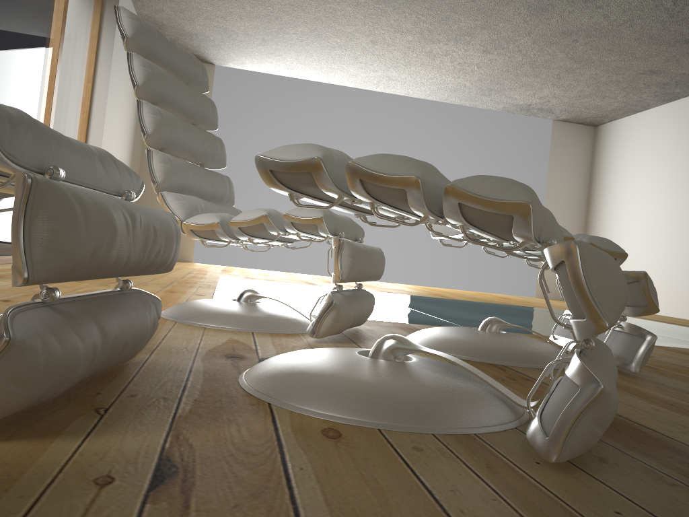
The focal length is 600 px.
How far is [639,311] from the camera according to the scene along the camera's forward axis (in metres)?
1.71

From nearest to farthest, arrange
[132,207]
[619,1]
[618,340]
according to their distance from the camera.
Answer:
[132,207] → [618,340] → [619,1]

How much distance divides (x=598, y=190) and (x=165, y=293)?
6909 mm

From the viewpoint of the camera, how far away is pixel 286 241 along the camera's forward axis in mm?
2121

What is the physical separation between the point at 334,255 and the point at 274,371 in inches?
26.0

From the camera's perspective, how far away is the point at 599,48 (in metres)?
5.56

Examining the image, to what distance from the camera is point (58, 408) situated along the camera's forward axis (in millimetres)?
812

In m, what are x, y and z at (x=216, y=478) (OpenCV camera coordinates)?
(-0.13, 0.25, 0.63)

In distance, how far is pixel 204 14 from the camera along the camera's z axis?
18.9ft

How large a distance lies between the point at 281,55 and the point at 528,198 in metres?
6.33

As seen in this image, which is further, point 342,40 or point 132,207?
point 342,40

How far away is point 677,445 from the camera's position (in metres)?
0.97

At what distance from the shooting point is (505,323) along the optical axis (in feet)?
6.24

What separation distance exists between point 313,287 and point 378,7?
2501mm

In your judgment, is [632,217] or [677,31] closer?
[677,31]

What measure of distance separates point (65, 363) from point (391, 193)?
50 cm

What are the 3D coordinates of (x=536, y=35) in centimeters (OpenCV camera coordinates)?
(174, -186, 541)

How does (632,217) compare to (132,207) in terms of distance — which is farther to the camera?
(632,217)

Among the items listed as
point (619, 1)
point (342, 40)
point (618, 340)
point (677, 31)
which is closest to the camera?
point (618, 340)

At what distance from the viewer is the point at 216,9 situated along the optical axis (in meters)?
5.62

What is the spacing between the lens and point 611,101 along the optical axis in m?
7.12

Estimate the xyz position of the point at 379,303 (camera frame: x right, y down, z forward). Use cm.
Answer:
(21, 38, 362)

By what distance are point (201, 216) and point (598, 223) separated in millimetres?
7294
